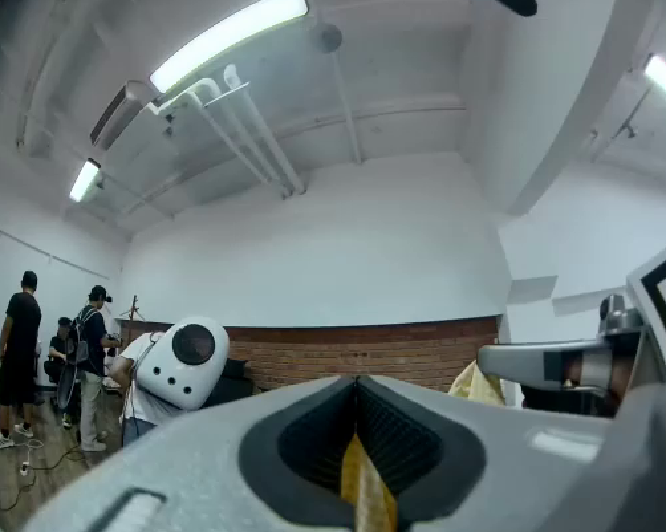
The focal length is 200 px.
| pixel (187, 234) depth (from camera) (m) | 2.46 |
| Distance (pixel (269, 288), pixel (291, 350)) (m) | 0.58 |
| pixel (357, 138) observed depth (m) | 1.76 |
